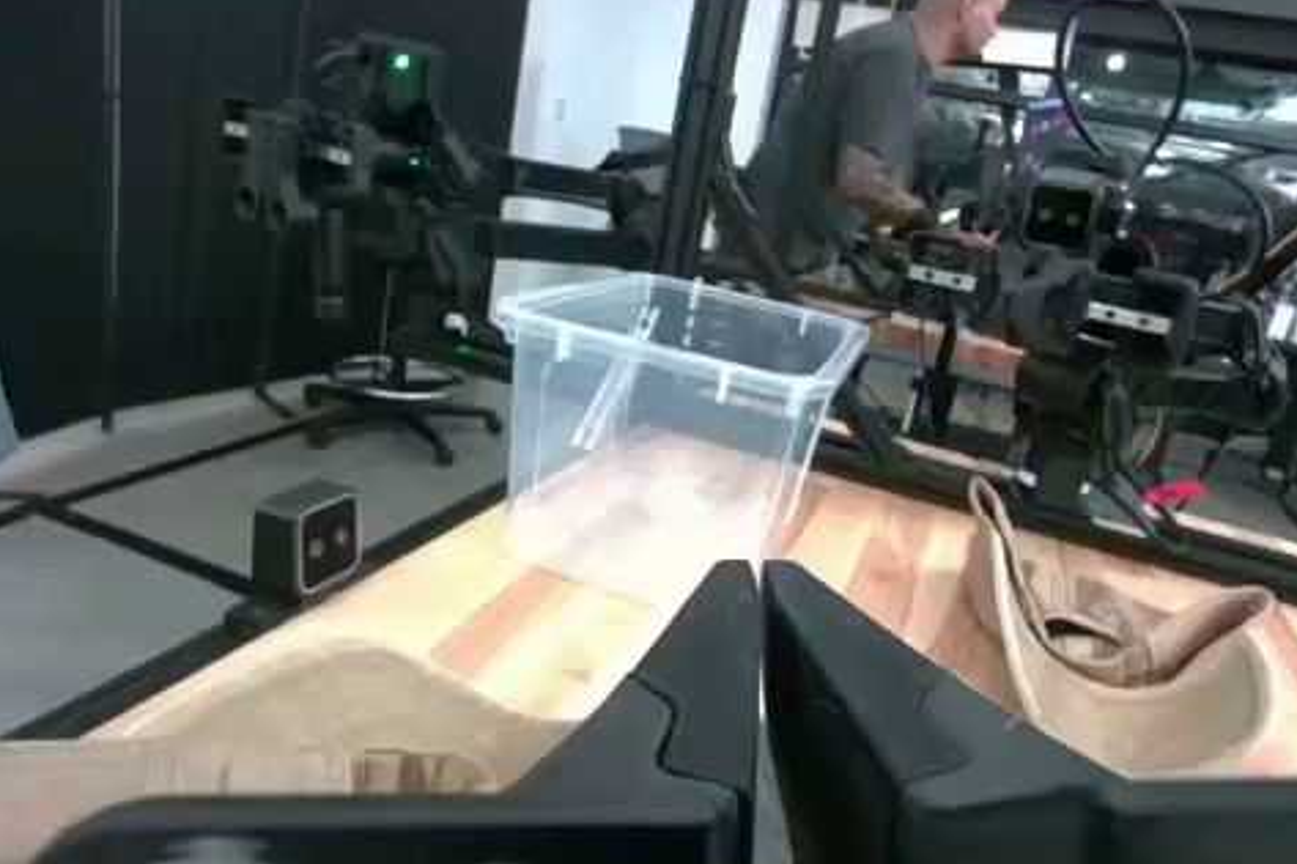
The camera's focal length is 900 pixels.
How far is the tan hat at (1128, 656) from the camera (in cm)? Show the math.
Actual size ≈ 17.4 cm
Edge pixels: (967, 593), (1271, 712)
Apparent size = √((1271 - 967)² + (712 - 593)²) = 326 px
Distance from the camera = focal length · actual size / apparent size = 900 · 17.4 / 326 = 48.0 cm
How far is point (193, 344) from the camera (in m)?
2.755
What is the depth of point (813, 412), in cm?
46.5
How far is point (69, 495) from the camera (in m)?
2.236
